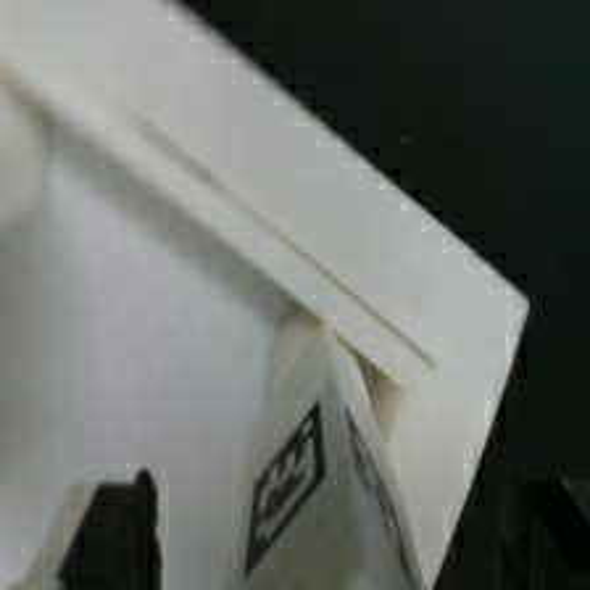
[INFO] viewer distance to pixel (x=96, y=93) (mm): 112
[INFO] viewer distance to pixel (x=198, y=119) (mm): 113
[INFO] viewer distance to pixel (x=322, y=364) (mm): 108
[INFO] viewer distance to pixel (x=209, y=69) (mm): 112
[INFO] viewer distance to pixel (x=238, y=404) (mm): 150
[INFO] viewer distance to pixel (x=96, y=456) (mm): 152
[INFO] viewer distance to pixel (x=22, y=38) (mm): 111
